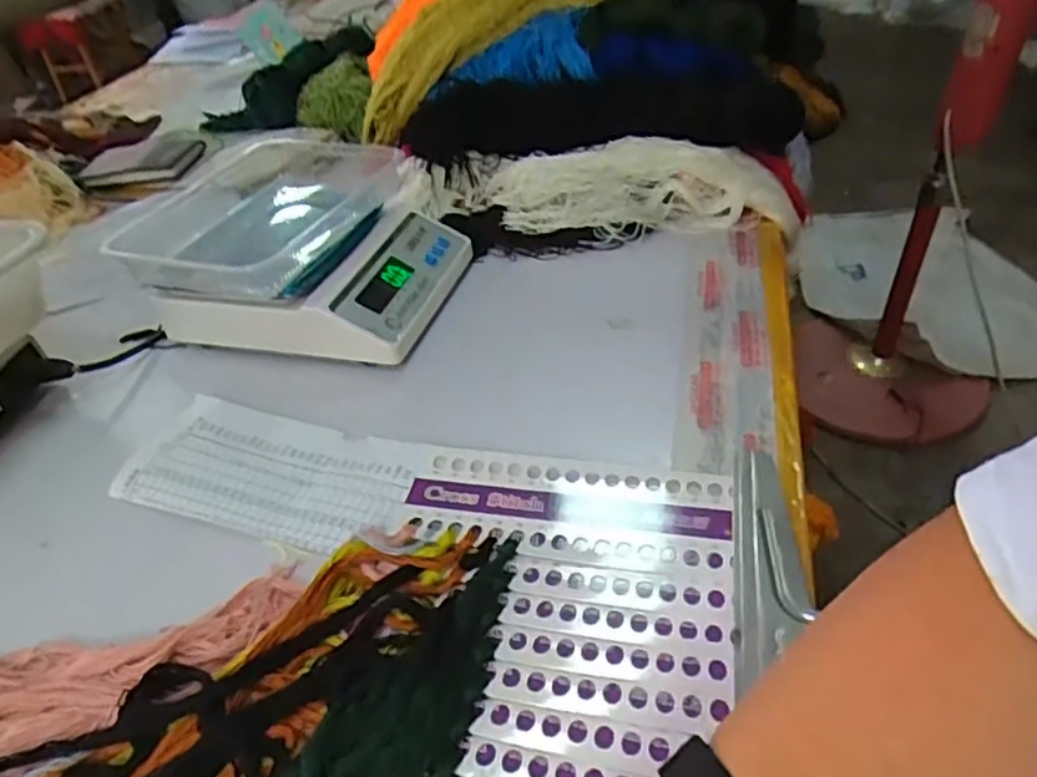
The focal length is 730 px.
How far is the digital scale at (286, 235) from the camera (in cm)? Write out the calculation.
Endpoints: (112, 235), (465, 275)
Actual size ≈ 33.4 cm
Apparent size = sqrt((465 - 112)^2 + (275 - 235)^2) = 355 px
Depth = focal length * actual size / apparent size = 730 * 33.4 / 355 = 68.7 cm
